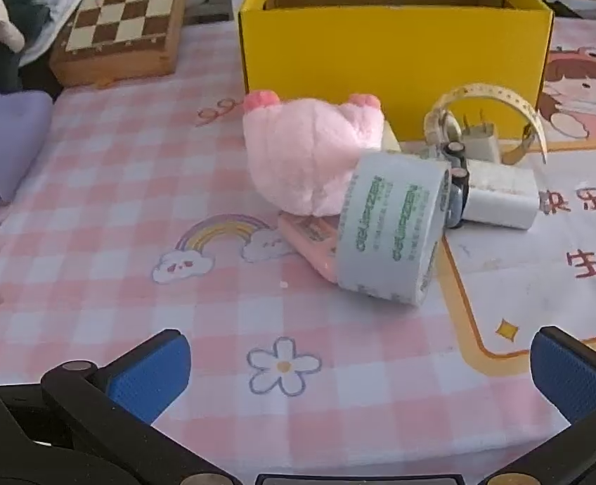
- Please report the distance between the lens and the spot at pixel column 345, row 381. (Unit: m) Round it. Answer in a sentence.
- Relative to the camera, the spot at pixel column 345, row 381 sits at a depth of 0.27 metres.
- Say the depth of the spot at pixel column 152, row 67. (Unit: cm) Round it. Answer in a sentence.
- The range from the camera to the spot at pixel column 152, row 67 is 54 centimetres.
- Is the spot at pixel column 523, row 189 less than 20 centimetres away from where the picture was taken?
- no
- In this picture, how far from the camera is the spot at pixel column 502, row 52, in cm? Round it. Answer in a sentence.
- In this image, the depth of the spot at pixel column 502, row 52 is roughly 36 centimetres.
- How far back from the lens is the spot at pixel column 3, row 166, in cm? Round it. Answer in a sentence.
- The camera sees the spot at pixel column 3, row 166 at a depth of 40 centimetres.
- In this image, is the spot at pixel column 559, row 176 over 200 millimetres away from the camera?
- yes
